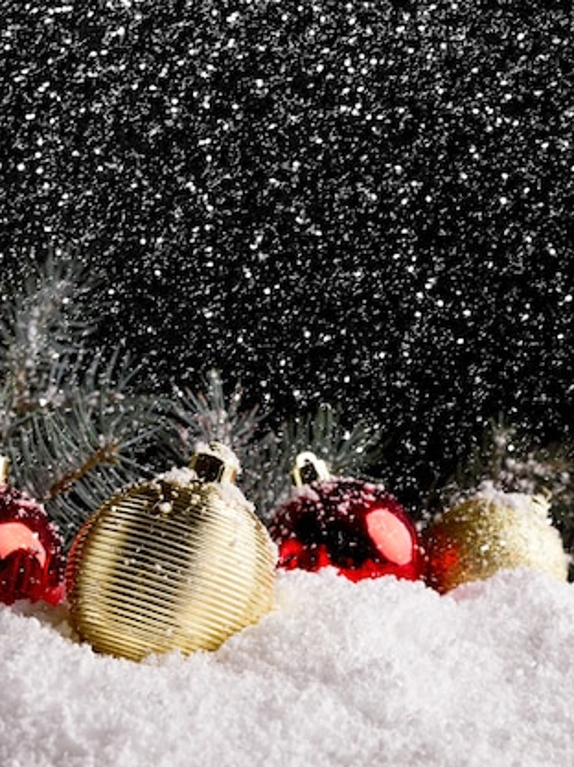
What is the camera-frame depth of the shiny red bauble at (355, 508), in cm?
108.1
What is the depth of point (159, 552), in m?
1.004
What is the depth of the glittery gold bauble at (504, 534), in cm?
112.1
